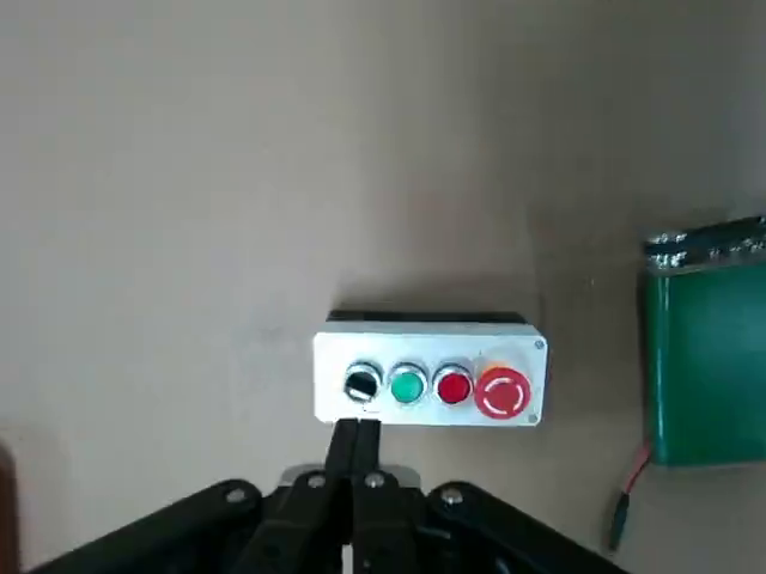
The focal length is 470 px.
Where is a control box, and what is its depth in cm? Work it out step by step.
Location: (450, 370)
Opposite edges: (313, 368), (546, 370)
Size in the image = √((546 - 313)² + (370 - 368)²) = 233 px
Real size ≈ 17.0 cm
Distance from the camera = focal length × real size / size in the image = 470 × 17.0 / 233 = 34.3 cm
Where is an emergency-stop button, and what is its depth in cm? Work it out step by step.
Location: (504, 389)
Opposite edges: (474, 393), (530, 393)
Size in the image = 530 - 474 = 56 px
Real size ≈ 3.9 cm
Distance from the camera = focal length × real size / size in the image = 470 × 3.9 / 56 = 32.7 cm
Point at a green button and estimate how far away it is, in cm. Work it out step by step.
Location: (405, 385)
Opposite edges: (393, 394), (421, 380)
Size in the image = √((421 - 393)² + (394 - 380)²) = 31 px
Real size ≈ 2.2 cm
Distance from the camera = focal length × real size / size in the image = 470 × 2.2 / 31 = 33.4 cm
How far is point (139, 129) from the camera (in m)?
0.38
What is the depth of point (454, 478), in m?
0.43
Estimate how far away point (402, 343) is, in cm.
33.8
